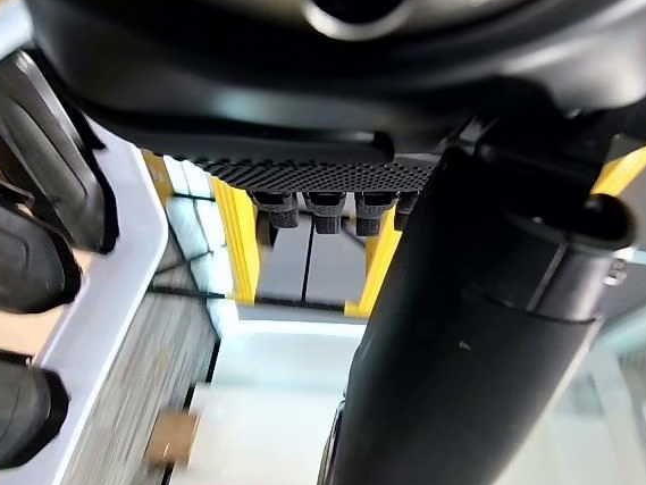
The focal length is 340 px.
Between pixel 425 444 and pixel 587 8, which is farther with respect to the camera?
pixel 425 444

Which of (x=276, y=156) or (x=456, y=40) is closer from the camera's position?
(x=456, y=40)

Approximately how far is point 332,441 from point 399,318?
4.5 cm

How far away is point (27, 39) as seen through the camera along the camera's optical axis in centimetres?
32.1

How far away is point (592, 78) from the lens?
42 mm

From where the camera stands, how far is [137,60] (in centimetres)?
4.9

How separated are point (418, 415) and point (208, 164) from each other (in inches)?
2.60

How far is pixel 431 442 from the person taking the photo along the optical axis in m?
0.06

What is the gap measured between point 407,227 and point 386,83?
0.03 meters

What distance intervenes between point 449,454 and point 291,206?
0.11 meters

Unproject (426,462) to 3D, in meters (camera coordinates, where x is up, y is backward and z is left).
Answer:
(-0.042, -0.062, -0.020)

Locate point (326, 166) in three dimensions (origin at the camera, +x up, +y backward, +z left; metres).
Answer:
(0.018, -0.081, -0.001)

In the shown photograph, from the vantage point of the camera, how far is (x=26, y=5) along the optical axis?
0.156 ft

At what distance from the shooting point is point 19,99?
0.37 metres

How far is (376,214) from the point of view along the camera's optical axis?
0.476 ft

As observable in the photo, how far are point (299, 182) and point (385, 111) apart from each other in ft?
0.16

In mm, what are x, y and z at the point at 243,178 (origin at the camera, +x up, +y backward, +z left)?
(17, -95, 21)

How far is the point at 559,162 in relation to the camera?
4.7 cm

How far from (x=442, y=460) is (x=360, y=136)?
0.196ft

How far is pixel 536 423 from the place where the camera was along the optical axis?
56mm

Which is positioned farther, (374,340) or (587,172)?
(374,340)
